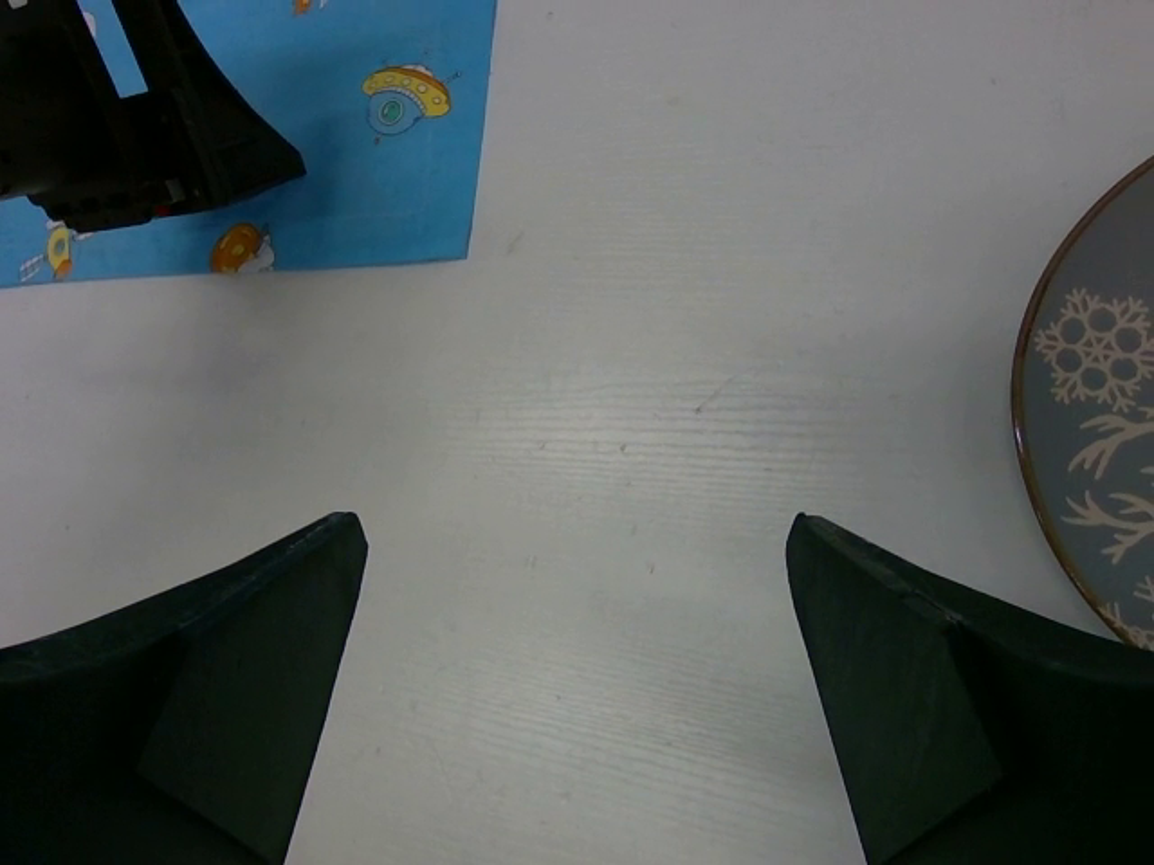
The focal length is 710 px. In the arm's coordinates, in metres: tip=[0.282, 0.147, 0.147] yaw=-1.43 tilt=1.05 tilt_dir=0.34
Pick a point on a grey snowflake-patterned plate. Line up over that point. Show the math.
Grey snowflake-patterned plate: at (1084, 359)
Going straight down, the gripper lands at: (696, 537)
Error right in the image ≈ 0.137 m
Error up in the image ≈ 0.058 m
Image right, in the arm's axes = (cos(yaw), sin(yaw)) = (cos(-1.43), sin(-1.43)) = (0.140, -0.990)
Image up, in the arm's axes = (-sin(yaw), cos(yaw)) = (0.990, 0.140)
Move = error right × image right + error up × image up = 0.137 × (0.140, -0.990) + 0.058 × (0.990, 0.140) = (0.077, -0.128) m
Target = tip + move = (0.282, 0.147) + (0.077, -0.128) = (0.359, 0.019) m
Length of the move = √(0.077² + (-0.128)²) = 0.149 m
Lined up before the move (within 0.02 m)? 0.149 ≥ 0.02, so no
